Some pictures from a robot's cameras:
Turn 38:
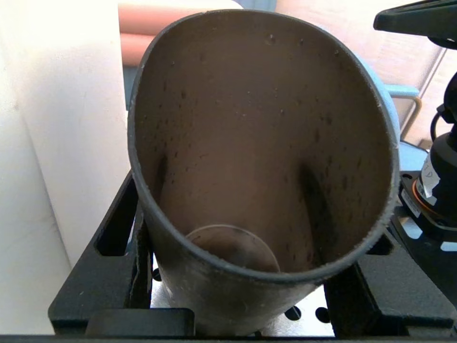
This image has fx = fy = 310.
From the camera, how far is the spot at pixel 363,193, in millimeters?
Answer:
It's roughly 95 mm from the lens.
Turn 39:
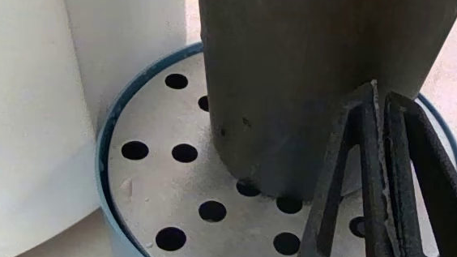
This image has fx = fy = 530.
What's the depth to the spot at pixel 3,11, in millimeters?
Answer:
Depth: 139 mm.
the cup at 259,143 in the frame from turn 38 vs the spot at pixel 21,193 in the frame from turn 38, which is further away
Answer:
The cup at 259,143 in the frame from turn 38.
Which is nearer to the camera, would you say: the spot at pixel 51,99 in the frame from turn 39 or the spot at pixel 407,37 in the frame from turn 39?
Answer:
I'd say the spot at pixel 407,37 in the frame from turn 39.
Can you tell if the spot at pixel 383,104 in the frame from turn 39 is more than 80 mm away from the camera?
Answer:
Yes
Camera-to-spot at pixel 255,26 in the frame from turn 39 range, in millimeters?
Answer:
Roughly 133 mm.
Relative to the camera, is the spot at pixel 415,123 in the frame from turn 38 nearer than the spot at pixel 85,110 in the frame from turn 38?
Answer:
No
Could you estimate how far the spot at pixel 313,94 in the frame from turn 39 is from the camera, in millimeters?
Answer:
Roughly 137 mm.
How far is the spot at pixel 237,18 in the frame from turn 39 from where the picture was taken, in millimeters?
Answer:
136 mm.
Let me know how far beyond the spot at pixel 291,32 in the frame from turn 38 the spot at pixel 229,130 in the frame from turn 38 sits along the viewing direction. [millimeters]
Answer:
Approximately 29 mm.
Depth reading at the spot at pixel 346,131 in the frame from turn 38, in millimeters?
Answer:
Around 107 mm.
